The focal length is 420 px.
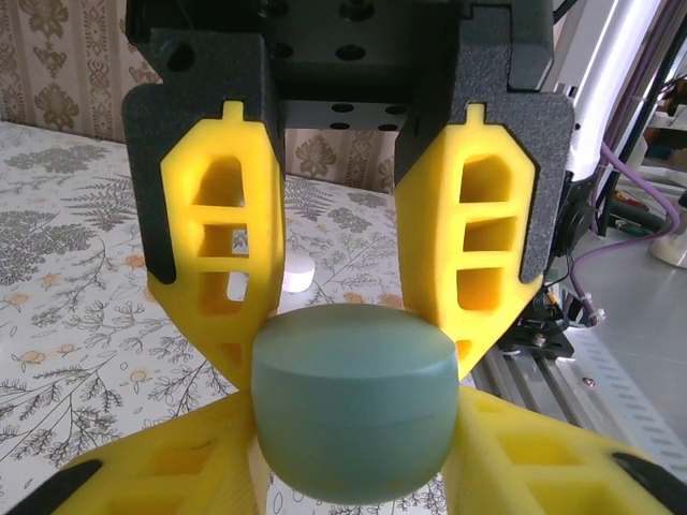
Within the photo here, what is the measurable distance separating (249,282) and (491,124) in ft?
0.190

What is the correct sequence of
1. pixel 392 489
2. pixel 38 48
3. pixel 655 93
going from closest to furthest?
pixel 392 489, pixel 655 93, pixel 38 48

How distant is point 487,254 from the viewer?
0.292 ft

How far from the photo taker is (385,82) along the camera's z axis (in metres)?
0.107

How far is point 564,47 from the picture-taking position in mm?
322

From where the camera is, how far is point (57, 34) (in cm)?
61.9

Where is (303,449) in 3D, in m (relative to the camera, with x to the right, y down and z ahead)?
(-0.007, 0.031, 0.067)

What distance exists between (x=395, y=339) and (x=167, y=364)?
251mm

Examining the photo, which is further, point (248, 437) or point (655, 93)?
point (655, 93)

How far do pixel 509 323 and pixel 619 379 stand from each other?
356 mm

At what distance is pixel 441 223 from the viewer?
8.6 centimetres

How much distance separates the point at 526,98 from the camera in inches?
3.15

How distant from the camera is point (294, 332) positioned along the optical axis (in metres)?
0.079

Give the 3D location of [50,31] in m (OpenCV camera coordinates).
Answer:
(-0.441, -0.338, 0.617)

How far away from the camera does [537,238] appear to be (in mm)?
89

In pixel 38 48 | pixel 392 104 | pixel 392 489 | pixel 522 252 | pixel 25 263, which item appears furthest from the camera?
pixel 38 48

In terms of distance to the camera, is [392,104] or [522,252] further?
[392,104]

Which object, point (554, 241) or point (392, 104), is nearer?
point (392, 104)

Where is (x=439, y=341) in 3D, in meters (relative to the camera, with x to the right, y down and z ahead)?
(0.018, 0.016, 0.080)

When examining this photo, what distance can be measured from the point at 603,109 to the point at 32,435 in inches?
17.31

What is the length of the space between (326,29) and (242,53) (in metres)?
0.018

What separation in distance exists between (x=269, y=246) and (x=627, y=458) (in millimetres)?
70

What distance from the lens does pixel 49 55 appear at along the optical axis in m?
0.633
